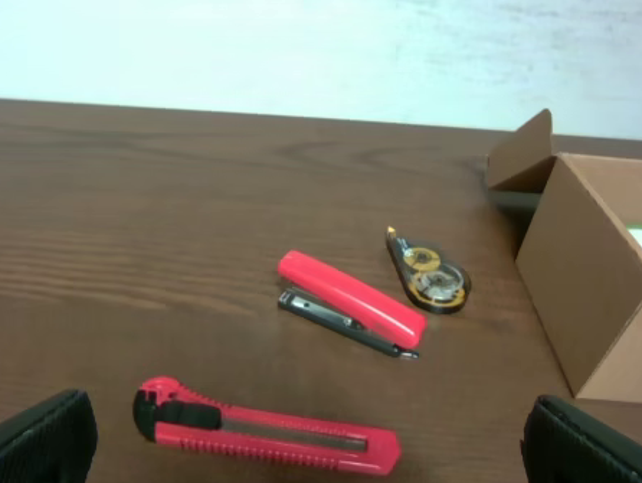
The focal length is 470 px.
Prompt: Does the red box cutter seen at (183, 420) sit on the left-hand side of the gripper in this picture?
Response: yes

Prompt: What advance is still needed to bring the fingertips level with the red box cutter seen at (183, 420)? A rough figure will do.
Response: 11 centimeters

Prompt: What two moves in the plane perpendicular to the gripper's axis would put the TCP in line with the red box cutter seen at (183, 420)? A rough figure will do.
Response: left 6 centimeters, then down 11 centimeters

